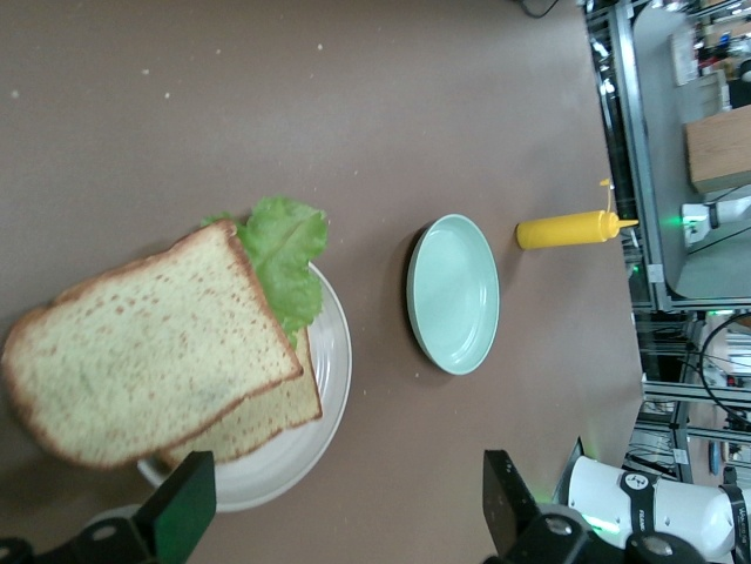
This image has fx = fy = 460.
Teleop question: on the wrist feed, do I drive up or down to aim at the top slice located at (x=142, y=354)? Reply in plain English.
For the fingers to point right at the top slice located at (x=142, y=354), the wrist-cam view says move up.
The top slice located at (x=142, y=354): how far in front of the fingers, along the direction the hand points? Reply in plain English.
Ignoring sideways offset, the top slice located at (x=142, y=354) is ahead of the fingertips along the tool axis by 107 mm.
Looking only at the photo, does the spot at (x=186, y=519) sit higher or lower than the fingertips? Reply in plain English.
In the photo, the spot at (x=186, y=519) appears lower than the fingertips.
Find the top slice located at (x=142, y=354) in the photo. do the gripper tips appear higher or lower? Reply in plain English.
In the photo, the gripper tips appear lower than the top slice located at (x=142, y=354).
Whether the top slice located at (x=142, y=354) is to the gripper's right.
No
